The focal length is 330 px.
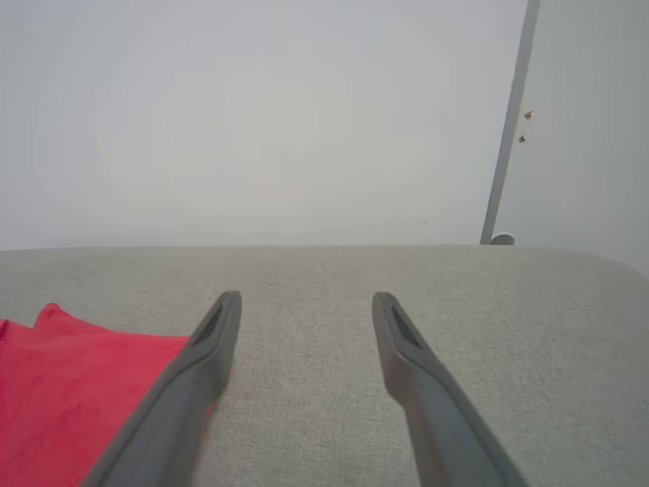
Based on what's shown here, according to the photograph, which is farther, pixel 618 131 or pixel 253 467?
pixel 618 131

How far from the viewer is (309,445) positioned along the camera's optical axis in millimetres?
218

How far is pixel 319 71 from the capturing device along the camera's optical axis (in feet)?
1.628

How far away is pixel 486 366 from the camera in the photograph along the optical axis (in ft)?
0.862

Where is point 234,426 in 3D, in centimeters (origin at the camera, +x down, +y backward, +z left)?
(12.9, -22.8, 6.3)

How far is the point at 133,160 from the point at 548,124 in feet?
2.269

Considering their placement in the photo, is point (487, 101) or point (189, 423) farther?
point (487, 101)

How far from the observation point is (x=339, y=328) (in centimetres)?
29.9

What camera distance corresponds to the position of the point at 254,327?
30.4 centimetres

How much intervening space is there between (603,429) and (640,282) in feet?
0.682

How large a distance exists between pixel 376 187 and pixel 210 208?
306 millimetres

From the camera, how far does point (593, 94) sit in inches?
19.90

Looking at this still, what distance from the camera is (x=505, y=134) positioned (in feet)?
1.784

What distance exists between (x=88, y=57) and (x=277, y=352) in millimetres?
536

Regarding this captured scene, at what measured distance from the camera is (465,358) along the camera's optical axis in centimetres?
26.9

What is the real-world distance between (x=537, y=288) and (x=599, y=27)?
0.396 m

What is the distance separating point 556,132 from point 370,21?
0.343 meters

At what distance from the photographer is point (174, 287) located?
36.4cm

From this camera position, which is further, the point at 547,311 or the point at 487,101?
the point at 487,101

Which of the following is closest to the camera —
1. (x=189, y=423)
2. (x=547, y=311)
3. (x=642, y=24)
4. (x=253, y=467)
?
(x=189, y=423)

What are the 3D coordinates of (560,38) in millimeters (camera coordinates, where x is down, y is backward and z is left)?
(-287, -471, -331)

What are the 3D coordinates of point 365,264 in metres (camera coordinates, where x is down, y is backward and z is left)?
(0.025, -0.388, -0.046)

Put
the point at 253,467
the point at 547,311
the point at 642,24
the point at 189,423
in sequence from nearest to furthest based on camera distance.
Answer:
the point at 189,423
the point at 253,467
the point at 547,311
the point at 642,24
